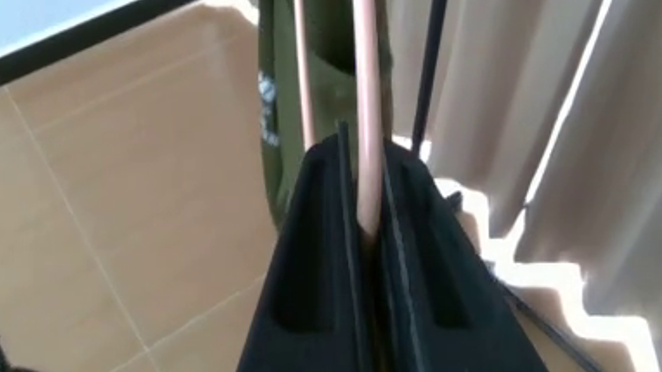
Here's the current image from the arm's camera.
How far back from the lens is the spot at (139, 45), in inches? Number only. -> 71.7
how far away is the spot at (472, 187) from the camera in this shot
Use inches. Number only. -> 51.3
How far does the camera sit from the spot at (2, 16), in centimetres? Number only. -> 170.5
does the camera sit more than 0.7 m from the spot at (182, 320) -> Yes.
